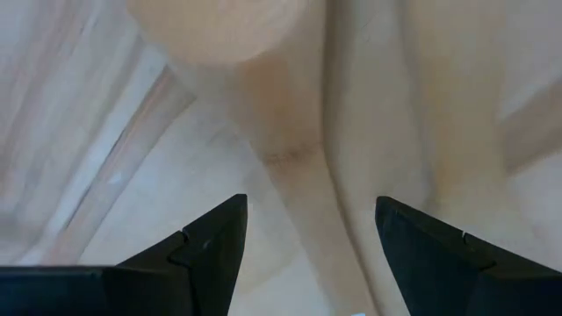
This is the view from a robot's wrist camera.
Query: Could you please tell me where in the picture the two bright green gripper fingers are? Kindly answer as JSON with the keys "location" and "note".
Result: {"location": "along the bottom edge, one on the left and one on the right", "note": "The gripper fingers are black, not bright green."}
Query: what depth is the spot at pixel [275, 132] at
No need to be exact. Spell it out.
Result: ten centimetres
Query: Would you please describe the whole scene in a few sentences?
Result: Two black gripper fingers reach in from the bottom of the frame, with a gap between them. Beyond them, a long tan object with a broad rounded end at the top runs down over a pale surface. Other light and brownish strips appear on both sides, and most of the view is out of focus.
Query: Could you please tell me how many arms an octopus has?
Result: An octopus has eight arms.
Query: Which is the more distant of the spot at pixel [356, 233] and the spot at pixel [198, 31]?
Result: the spot at pixel [356, 233]
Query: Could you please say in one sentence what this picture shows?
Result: It is a blurry close-up of a long, pale tan object with a wider rounded end, seen above two dark gripper fingers.
